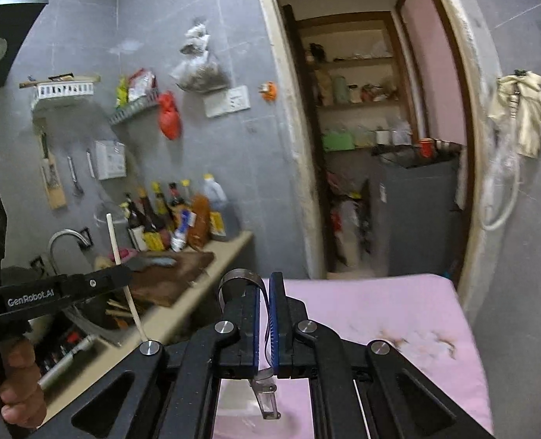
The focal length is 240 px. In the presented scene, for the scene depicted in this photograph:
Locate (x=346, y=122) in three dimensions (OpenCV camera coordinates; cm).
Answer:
(66.8, -84.0, 189.0)

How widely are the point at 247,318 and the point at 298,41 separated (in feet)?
5.691

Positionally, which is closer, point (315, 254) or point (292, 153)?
point (292, 153)

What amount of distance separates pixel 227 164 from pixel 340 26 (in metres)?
1.758

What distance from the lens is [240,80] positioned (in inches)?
29.01

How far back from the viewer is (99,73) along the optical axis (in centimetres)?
72.8

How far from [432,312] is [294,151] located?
0.642m

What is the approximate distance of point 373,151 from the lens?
176.5cm

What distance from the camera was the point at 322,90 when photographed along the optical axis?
69.23 inches

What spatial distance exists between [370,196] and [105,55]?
5.902 feet

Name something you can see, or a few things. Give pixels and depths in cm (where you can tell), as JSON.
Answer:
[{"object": "metal tongs-like utensil", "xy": [245, 274], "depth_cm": 11.5}, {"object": "pink-clothed table", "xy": [375, 306], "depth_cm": 44.8}, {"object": "grey cabinet", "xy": [414, 209], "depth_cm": 107.3}, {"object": "chopstick", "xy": [113, 237]}, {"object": "counter", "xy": [195, 290], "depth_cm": 61.1}, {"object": "tap", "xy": [66, 232], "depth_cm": 50.5}]

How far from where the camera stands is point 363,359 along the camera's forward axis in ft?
0.214

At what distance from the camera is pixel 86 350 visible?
352 mm

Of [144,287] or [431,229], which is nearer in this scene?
[144,287]

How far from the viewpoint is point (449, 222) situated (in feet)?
3.417

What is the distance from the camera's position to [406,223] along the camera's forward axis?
3.643 feet

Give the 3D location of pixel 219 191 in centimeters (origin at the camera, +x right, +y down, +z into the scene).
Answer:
(-18.3, -10.0, 84.7)

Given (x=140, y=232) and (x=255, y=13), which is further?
(x=140, y=232)
